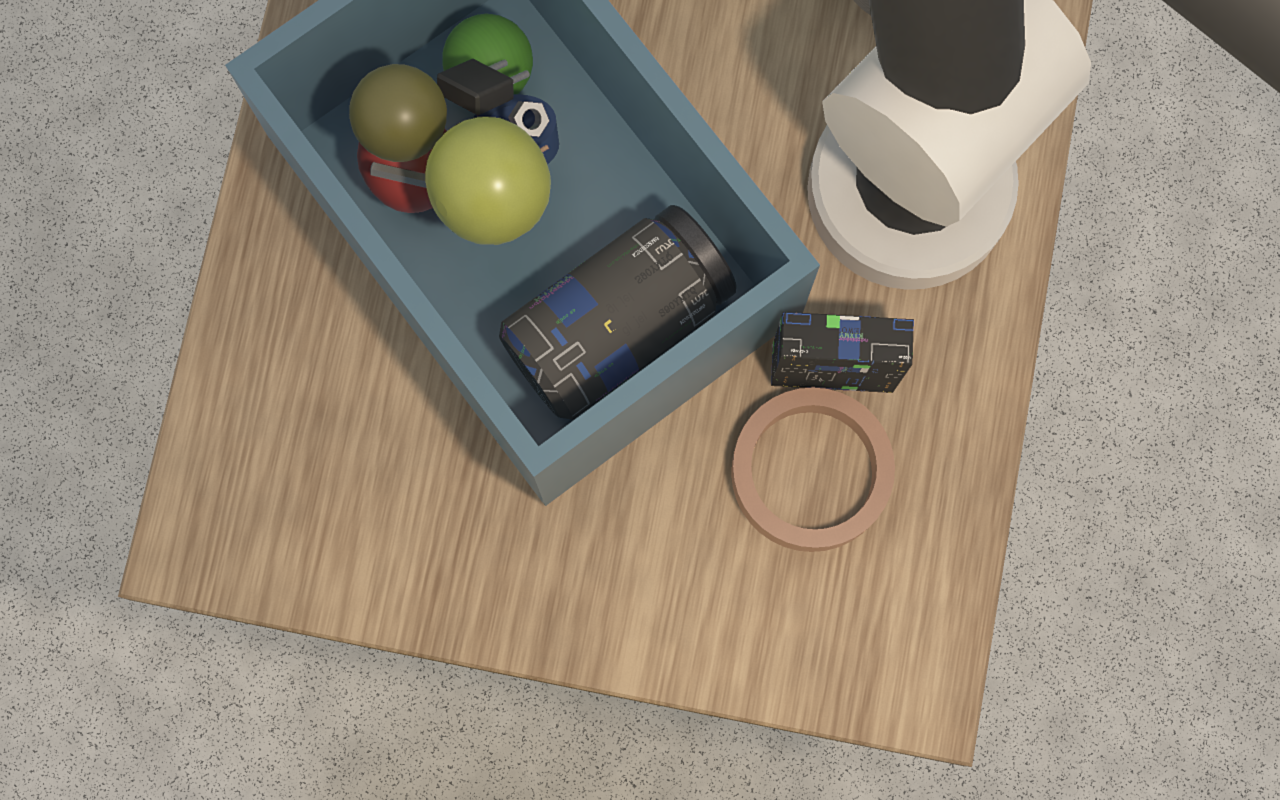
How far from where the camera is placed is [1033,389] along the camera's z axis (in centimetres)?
197.1

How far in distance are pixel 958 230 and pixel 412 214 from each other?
1.121ft

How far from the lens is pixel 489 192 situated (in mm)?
1004

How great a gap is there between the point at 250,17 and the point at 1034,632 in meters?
1.11

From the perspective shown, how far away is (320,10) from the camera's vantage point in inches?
41.04

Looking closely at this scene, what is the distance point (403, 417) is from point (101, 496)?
944mm

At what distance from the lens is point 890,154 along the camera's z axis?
37.64 inches

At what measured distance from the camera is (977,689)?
108.6 centimetres

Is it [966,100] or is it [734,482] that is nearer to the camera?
[966,100]

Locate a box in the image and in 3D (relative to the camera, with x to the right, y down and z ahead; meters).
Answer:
(841, 352), at (0.116, -0.027, 1.039)

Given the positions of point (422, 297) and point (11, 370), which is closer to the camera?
point (422, 297)

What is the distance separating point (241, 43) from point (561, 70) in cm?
99.7

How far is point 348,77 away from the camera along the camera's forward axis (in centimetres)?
112.9

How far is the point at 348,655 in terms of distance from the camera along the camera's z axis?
1.92 meters

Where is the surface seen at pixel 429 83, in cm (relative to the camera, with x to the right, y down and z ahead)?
(-12.2, -18.3, 104.3)

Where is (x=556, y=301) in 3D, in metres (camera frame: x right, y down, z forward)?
(-0.049, -0.058, 1.061)

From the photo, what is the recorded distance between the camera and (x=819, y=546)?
3.537ft

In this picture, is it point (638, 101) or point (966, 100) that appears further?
point (638, 101)
